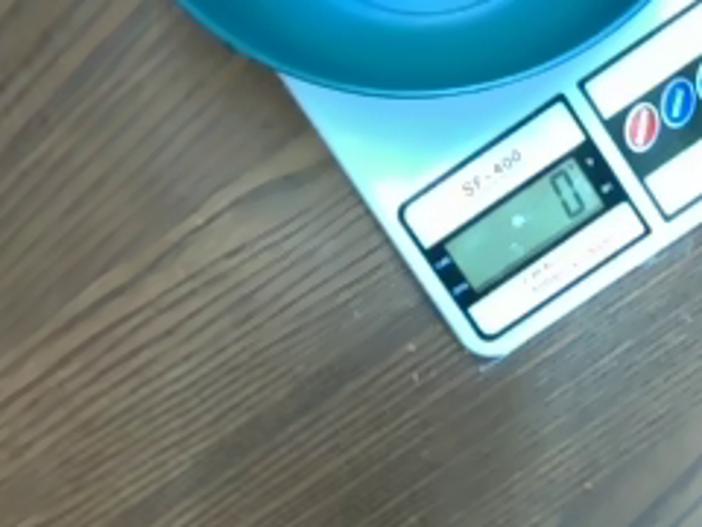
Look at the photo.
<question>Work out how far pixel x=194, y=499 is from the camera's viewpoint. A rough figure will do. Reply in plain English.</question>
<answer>The range from the camera to pixel x=194, y=499 is 14 in.</answer>
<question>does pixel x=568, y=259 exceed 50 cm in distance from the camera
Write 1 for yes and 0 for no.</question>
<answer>0</answer>
